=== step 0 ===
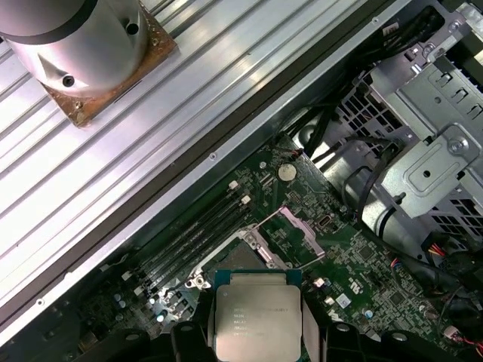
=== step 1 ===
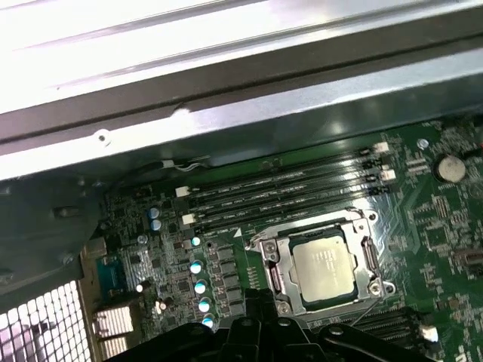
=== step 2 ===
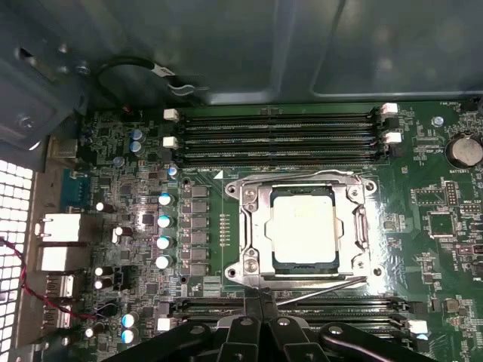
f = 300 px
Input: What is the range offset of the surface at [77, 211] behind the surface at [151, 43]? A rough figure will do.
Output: Looks like 2 in.
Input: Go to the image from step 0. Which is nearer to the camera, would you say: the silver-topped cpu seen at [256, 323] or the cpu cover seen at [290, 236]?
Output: The silver-topped cpu, by the look of it.
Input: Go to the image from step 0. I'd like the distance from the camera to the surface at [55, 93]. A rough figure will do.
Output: Around 14 in.
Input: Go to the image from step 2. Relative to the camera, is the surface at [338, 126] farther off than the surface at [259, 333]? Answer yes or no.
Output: Yes
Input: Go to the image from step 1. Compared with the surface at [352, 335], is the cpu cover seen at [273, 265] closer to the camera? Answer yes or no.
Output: No
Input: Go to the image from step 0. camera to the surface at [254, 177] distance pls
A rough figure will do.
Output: I'd estimate 13 in.
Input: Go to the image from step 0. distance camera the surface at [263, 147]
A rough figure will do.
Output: About 13 in.
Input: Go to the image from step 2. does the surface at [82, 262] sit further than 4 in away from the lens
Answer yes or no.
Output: Yes
